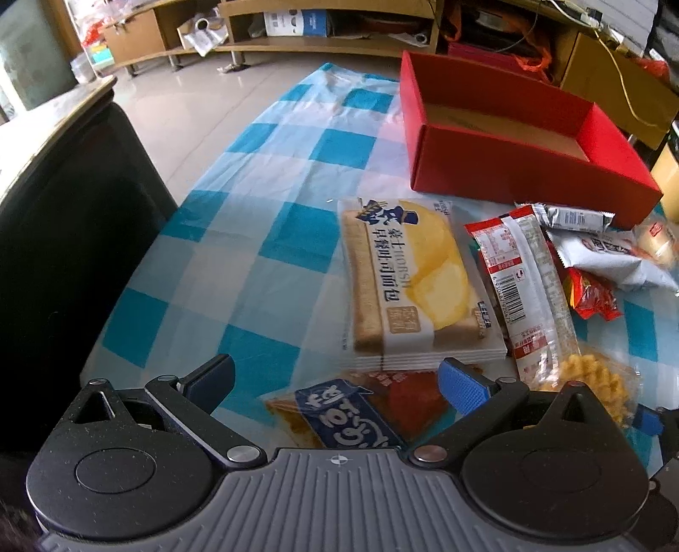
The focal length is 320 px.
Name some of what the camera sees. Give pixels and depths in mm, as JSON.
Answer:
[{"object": "checked tablecloth", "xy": [263, 170], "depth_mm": 273}, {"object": "sliced bread pack", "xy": [403, 280], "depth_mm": 182}, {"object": "red box", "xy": [509, 170], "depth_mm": 217}]

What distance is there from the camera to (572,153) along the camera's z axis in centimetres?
30.3

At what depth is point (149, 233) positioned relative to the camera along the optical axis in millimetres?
249

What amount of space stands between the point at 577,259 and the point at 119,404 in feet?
0.877

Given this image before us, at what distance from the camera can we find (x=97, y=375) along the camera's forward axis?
18.9 centimetres

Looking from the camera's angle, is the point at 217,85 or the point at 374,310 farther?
the point at 217,85

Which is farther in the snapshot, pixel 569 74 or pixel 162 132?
pixel 162 132

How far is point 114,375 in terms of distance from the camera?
19.0cm

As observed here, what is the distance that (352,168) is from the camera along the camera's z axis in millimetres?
270

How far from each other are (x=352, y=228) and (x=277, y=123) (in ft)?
0.628

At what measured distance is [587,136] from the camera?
30.1 centimetres

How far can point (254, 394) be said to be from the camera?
188mm

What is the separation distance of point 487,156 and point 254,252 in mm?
194

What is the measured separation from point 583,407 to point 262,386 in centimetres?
17.3

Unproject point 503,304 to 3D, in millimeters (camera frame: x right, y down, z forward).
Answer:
(106, 11, 186)

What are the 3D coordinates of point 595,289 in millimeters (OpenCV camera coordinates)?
(195, 1, 183)

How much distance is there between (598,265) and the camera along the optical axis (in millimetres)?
176

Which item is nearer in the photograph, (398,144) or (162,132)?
(398,144)
